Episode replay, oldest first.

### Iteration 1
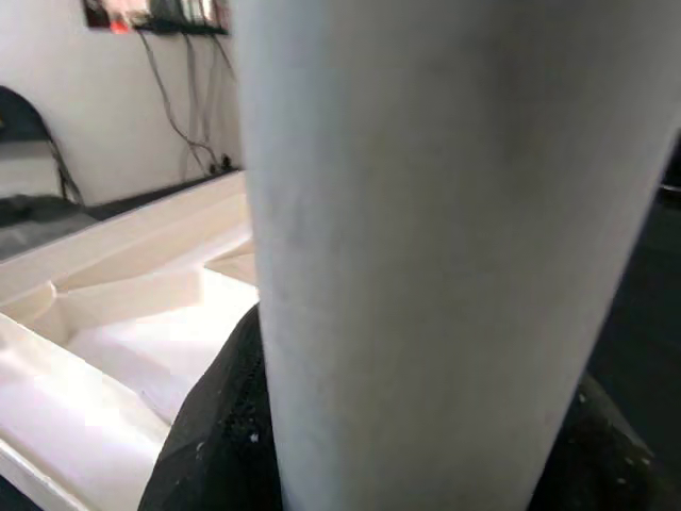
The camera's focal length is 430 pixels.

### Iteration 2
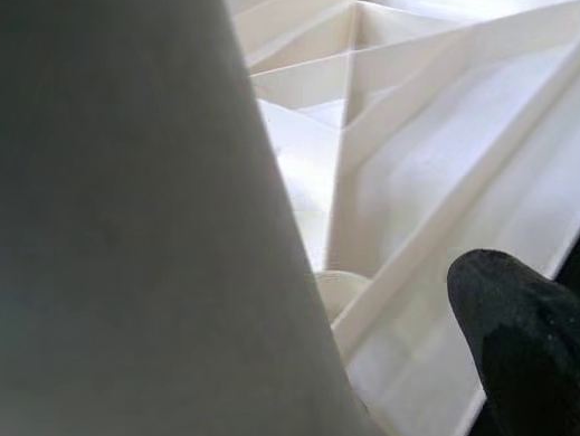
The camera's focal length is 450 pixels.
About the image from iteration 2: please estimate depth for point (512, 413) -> 3.1 inches
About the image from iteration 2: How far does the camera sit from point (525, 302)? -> 3.0 inches
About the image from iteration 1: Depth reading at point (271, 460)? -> 2.4 inches
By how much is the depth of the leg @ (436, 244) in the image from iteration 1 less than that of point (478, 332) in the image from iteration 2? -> 1.7 inches
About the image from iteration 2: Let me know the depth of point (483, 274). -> 3.6 inches
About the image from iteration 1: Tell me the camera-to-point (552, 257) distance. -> 1.8 inches
